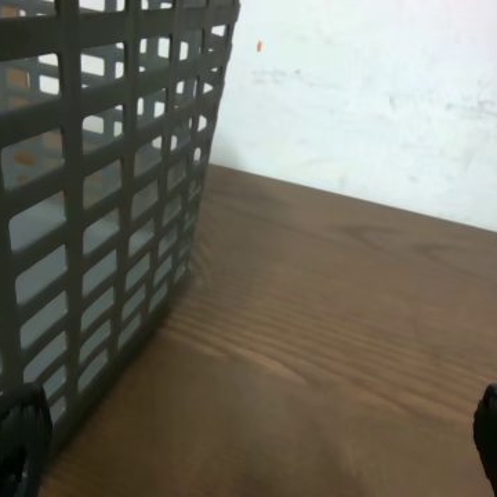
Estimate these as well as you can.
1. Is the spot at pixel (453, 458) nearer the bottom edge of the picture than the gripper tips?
yes
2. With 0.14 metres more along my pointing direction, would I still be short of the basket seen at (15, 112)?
no
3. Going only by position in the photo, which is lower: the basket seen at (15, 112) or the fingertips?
the fingertips
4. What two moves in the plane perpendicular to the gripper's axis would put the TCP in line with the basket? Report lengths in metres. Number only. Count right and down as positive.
[-0.067, -0.052]
